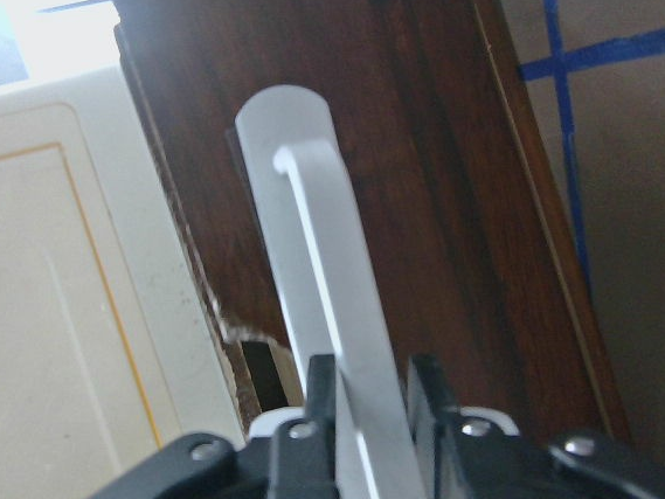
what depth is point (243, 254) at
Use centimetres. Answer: 27.9 centimetres
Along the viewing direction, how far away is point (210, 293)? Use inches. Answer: 10.9 inches
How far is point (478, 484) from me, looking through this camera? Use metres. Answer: 0.086 metres
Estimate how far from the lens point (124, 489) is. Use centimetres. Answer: 9.3 centimetres
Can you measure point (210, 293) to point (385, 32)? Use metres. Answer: 0.168 metres
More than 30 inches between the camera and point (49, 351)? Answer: No
